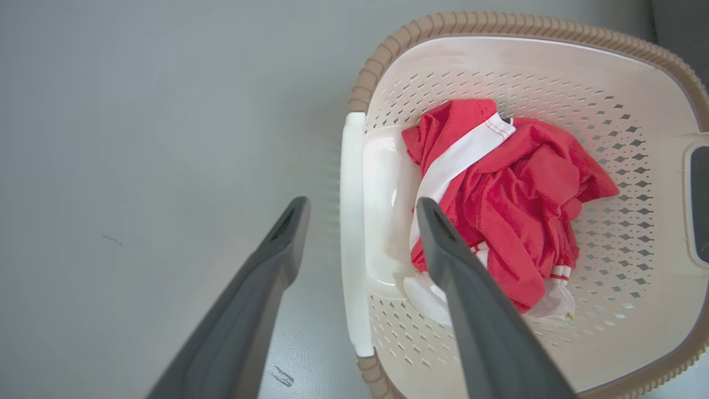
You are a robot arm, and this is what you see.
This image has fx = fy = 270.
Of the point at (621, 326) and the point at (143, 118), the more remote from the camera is the point at (143, 118).
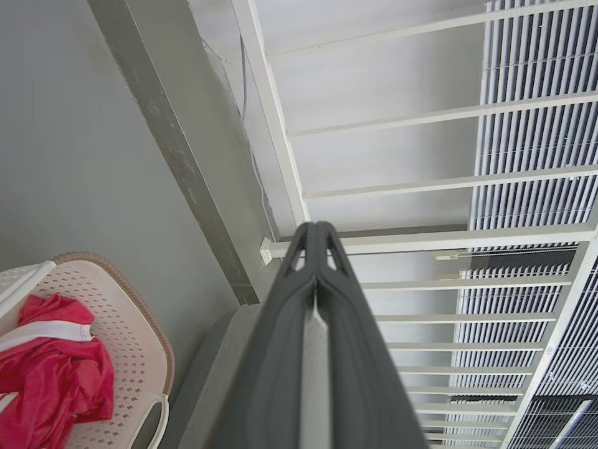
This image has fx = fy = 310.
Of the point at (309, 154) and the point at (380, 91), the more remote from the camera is the point at (309, 154).
